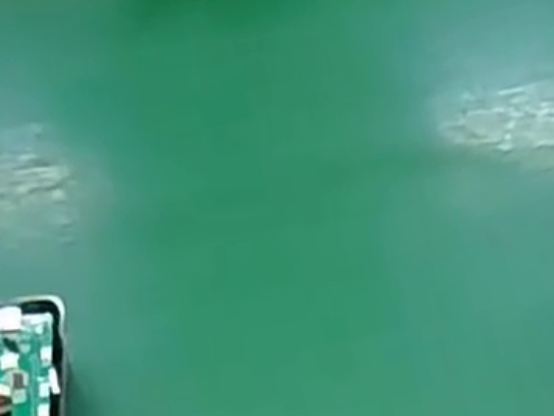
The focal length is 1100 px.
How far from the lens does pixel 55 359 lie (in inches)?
16.26

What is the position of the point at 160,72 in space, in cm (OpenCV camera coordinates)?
(-6.8, -7.9, 63.4)

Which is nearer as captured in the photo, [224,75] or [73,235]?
[73,235]

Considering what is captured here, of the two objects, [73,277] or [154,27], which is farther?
[154,27]

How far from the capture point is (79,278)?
1.876 ft

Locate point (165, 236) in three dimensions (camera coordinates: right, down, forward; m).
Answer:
(-0.061, 0.016, 0.604)

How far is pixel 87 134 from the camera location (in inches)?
24.14

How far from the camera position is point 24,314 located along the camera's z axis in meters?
0.419

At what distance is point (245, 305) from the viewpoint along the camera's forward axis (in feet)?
1.967

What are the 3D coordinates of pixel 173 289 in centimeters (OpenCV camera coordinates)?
(-5.6, 4.4, 59.0)

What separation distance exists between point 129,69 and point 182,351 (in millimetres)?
169

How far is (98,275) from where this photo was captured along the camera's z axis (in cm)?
57.9

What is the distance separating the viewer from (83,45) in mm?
635

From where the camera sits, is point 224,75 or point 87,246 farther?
point 224,75

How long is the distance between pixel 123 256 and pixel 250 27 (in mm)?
163

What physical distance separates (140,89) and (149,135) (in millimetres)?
29

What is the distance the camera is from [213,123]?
0.634 meters

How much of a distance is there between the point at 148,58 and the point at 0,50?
0.084 metres

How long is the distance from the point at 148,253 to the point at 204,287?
0.035 meters

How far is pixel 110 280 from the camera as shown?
22.88 inches

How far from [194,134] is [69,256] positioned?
0.106 m
